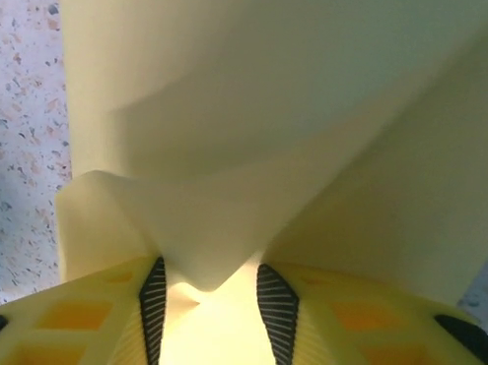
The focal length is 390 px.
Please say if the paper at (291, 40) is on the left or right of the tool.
right

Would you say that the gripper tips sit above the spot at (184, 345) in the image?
yes

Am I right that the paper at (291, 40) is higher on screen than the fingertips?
yes

